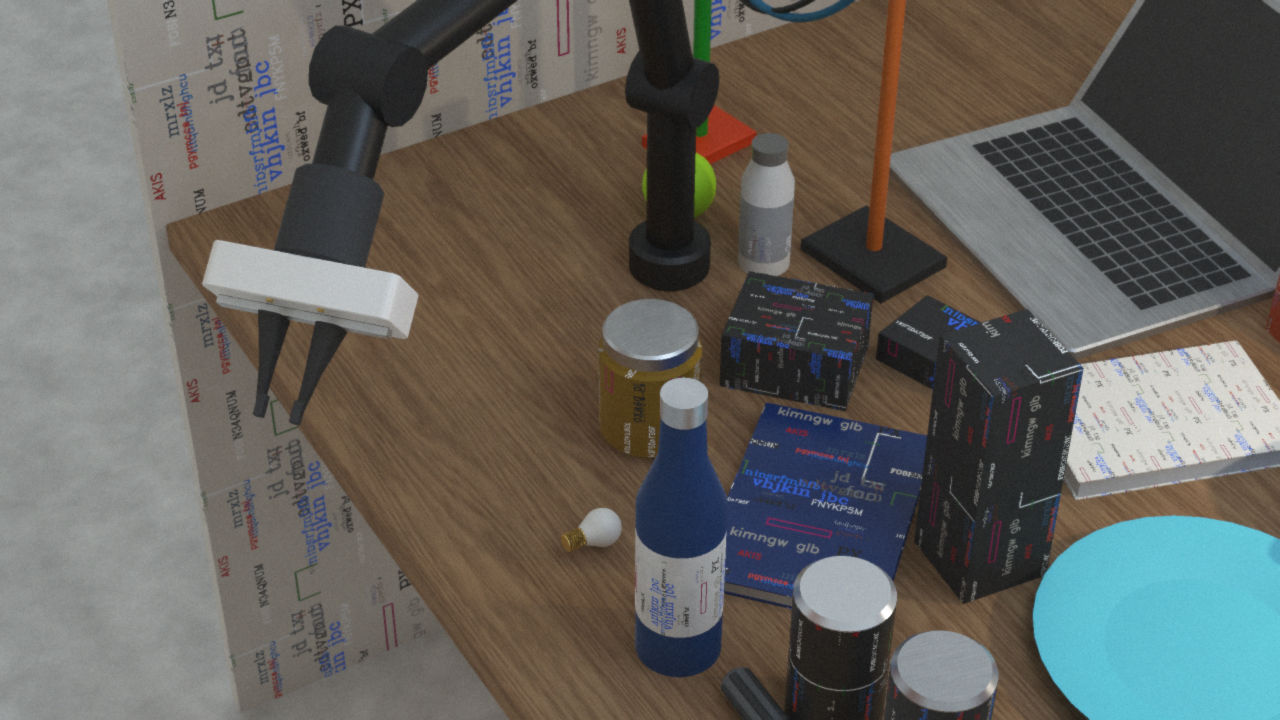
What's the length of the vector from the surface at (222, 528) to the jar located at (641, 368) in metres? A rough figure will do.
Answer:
Roughly 0.7 metres.
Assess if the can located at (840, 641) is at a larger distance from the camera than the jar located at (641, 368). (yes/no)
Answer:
No.
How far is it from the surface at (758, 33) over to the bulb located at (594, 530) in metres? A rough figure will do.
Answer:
Roughly 0.7 metres.
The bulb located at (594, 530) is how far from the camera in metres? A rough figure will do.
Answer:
Roughly 1.5 metres.
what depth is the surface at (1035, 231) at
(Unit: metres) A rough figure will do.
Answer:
Roughly 1.8 metres.
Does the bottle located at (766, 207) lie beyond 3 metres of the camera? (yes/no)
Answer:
No.
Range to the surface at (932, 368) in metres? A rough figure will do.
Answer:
Roughly 1.7 metres.
